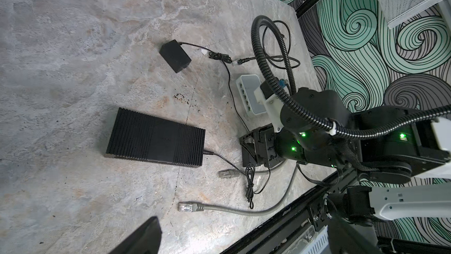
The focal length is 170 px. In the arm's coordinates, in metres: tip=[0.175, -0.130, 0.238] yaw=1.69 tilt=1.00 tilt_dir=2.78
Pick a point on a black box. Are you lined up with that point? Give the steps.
Black box: at (147, 137)
Where the gripper would land if lowered straight down: (152, 207)
Offset right in the image ≈ -0.028 m
Offset up in the image ≈ 0.095 m
Image right, in the arm's axes = (cos(yaw), sin(yaw)) = (cos(1.69), sin(1.69)) = (-0.119, 0.993)
Image up, in the arm's axes = (-sin(yaw), cos(yaw)) = (-0.993, -0.119)
Move = offset right × image right + offset up × image up = -0.028 × (-0.119, 0.993) + 0.095 × (-0.993, -0.119) = (-0.091, -0.039) m
New position = tip + move = (0.175, -0.130) + (-0.091, -0.039) = (0.084, -0.169) m
Distance to move = √((-0.091)² + (-0.039)²) = 0.099 m
Lined up (within 0.02 m)? 0.099 ≥ 0.02, so no
